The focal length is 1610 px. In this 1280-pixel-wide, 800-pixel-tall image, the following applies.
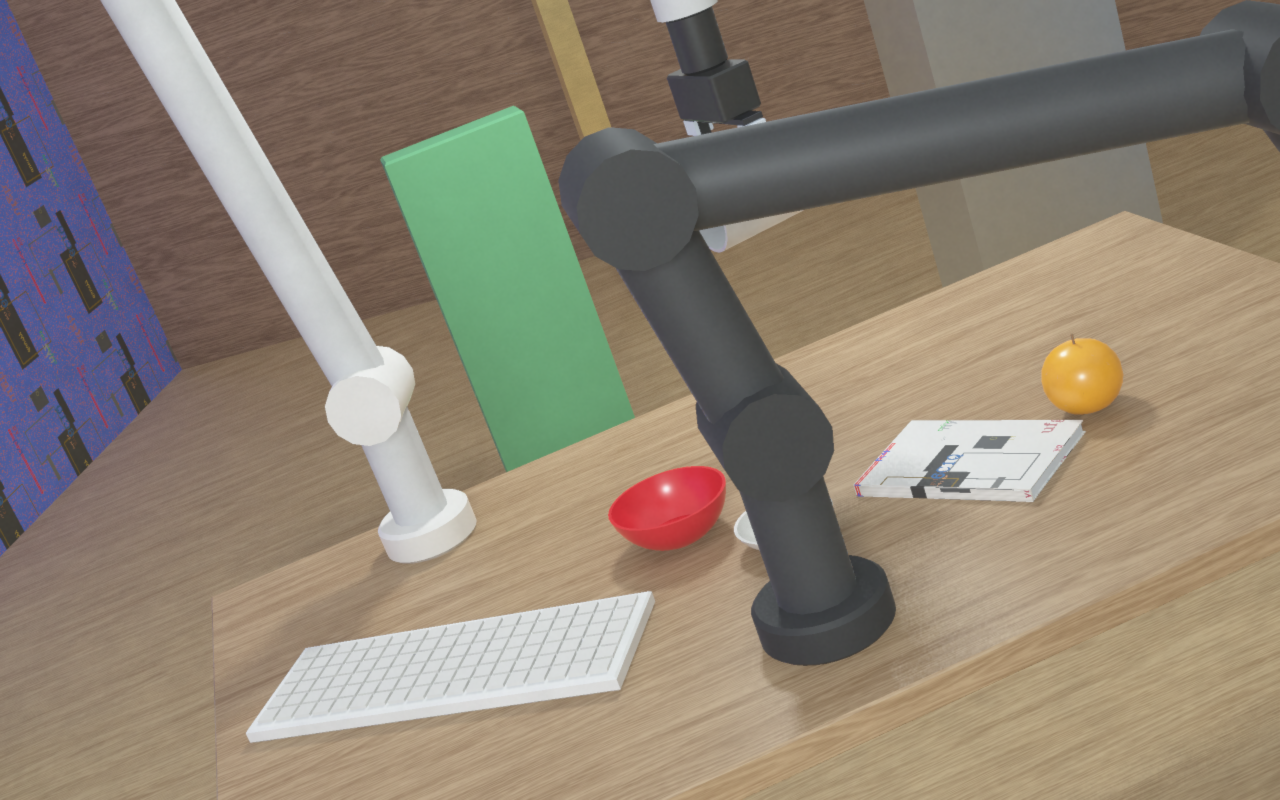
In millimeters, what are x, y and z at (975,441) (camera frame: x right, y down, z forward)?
(307, 38, 1471)

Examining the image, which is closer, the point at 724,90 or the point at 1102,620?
the point at 1102,620

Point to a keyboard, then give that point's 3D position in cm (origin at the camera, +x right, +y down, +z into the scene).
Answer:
(458, 668), at (-15.8, 23.3, 139.7)

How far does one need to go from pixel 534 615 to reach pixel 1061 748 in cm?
88.1

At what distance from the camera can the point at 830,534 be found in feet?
4.053

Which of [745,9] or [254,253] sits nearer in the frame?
[254,253]

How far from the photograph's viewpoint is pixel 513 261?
2.586 meters

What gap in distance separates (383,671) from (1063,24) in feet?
6.343

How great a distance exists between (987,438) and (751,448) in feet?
1.229

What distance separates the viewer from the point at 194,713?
112.76 inches

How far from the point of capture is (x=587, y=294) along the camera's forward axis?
8.643ft

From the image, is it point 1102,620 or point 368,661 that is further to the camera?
point 368,661

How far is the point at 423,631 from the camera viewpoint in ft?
4.845

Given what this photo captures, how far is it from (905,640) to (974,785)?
33.23 inches

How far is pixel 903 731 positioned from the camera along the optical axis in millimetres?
2146

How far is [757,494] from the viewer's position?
119.0 cm

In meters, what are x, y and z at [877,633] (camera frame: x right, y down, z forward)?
(0.184, 0.181, 1.245)

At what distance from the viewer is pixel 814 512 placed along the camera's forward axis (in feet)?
4.012
